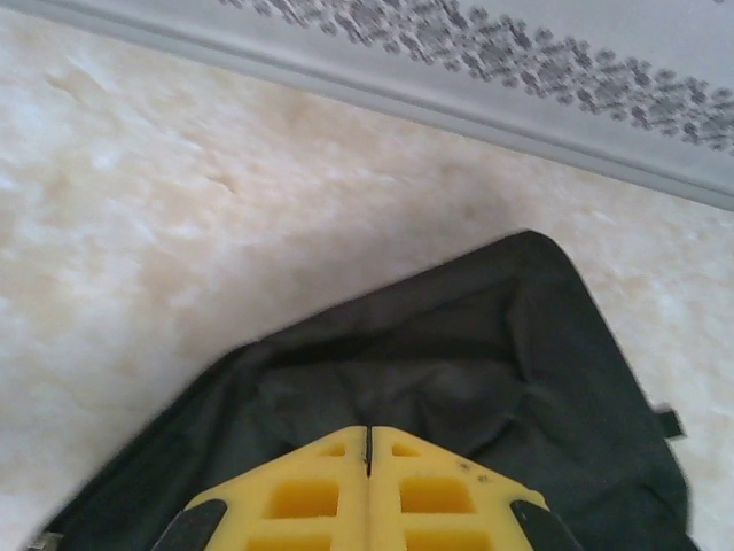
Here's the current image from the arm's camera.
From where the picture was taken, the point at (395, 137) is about 44 centimetres away.
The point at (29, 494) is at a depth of 31 centimetres.
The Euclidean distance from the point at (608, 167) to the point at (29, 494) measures 59 centimetres.
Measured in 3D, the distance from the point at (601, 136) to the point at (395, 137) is 23 centimetres.
